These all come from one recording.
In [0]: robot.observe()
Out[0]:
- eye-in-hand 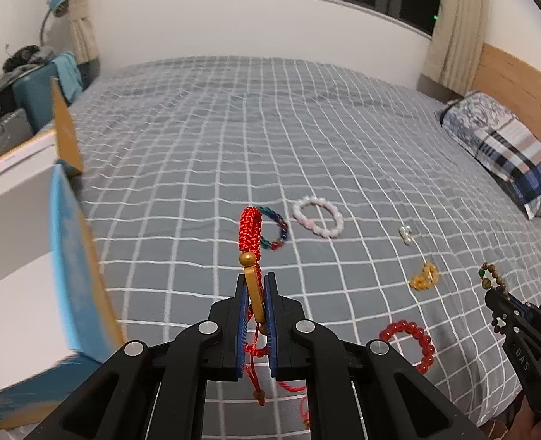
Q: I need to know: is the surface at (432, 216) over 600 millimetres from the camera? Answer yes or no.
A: no
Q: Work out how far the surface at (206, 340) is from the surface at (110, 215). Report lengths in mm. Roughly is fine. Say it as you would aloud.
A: three hundred thirteen millimetres
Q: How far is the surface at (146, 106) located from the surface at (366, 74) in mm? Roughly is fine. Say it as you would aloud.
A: one thousand fifty-six millimetres
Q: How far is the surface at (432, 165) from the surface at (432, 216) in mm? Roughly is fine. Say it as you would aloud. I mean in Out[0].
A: two hundred fifty-seven millimetres
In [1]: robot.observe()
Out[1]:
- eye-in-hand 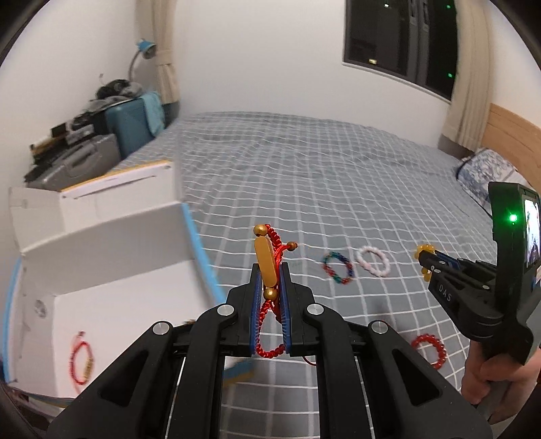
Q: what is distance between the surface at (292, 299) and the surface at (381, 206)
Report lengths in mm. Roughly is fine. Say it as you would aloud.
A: five hundred fifty-six millimetres
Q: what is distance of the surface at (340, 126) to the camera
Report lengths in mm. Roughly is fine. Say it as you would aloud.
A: nine hundred ninety-seven millimetres
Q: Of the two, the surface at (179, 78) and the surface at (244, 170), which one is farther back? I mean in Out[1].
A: the surface at (179, 78)
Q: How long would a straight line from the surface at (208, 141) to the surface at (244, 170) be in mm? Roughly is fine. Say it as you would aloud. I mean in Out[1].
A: three hundred fifty-five millimetres
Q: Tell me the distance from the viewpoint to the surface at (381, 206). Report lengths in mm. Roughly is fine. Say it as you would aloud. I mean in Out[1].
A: five hundred thirty-eight millimetres
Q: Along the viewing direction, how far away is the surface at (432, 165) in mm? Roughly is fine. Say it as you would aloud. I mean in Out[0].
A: five hundred thirty-three millimetres
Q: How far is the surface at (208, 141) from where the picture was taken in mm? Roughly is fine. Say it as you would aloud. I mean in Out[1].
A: eight hundred seventy millimetres
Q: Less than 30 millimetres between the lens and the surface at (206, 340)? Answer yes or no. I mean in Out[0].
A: no
